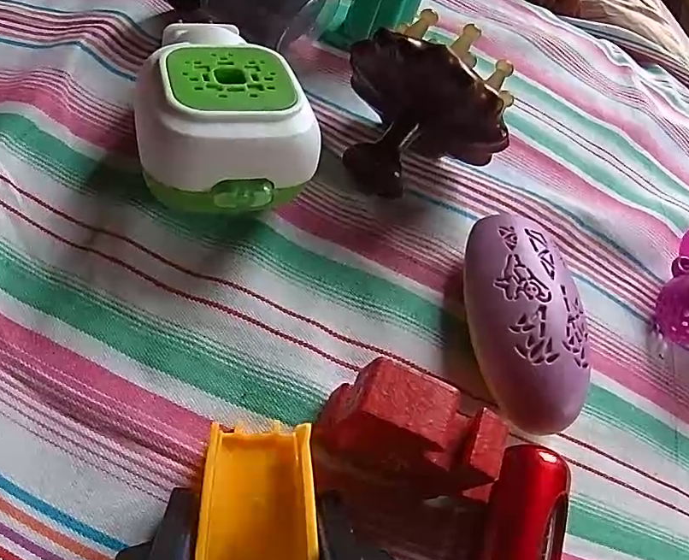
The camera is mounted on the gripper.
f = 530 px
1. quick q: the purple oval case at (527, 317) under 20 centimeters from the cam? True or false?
true
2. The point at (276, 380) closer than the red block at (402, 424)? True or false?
false
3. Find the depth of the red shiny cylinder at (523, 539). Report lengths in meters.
about 0.112 meters
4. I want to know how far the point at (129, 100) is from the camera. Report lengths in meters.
about 0.180 meters
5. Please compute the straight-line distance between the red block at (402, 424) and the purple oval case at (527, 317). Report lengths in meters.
about 0.059 meters
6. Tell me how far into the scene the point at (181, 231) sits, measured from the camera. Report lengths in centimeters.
about 15.4 centimeters
